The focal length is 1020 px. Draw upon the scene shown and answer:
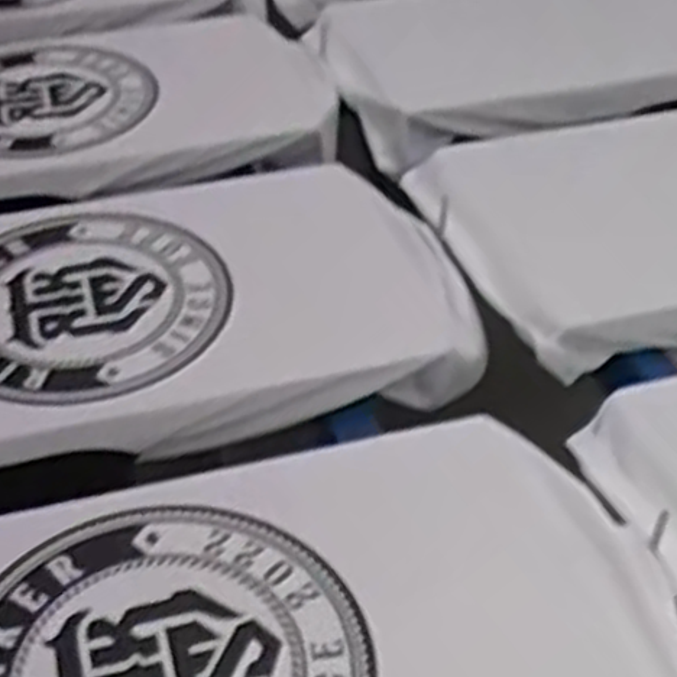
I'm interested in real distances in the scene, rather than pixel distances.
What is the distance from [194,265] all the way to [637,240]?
67.9 centimetres

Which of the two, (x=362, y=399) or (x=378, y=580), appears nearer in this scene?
(x=378, y=580)

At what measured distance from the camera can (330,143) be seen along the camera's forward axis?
1555mm

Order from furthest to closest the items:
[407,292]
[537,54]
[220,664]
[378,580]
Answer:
[537,54] → [407,292] → [378,580] → [220,664]

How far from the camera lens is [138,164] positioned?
57.62 inches

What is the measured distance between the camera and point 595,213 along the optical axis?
59.90 inches

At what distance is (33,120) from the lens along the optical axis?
155.7cm

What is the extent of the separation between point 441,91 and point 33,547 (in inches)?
37.42

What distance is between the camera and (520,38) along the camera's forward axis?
5.172ft

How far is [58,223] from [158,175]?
0.195m

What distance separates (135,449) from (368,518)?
27.4cm

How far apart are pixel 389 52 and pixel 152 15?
0.514m

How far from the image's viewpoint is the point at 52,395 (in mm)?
1069

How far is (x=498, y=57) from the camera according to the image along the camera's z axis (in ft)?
5.128

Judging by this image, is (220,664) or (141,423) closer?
(220,664)

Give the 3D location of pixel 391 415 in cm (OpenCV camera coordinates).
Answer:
(6.0, 8.8, 115.1)

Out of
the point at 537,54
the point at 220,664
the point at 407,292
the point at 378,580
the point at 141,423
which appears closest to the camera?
the point at 220,664

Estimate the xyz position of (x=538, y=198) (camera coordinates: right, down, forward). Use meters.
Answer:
(0.288, -0.200, 1.500)

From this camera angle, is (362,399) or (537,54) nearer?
(362,399)

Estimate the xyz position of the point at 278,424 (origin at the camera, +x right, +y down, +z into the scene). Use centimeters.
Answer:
(-6.5, 9.3, 109.3)

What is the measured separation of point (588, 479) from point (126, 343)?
51.5cm

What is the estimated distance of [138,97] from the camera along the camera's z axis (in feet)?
5.087

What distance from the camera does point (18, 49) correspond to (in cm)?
170.6
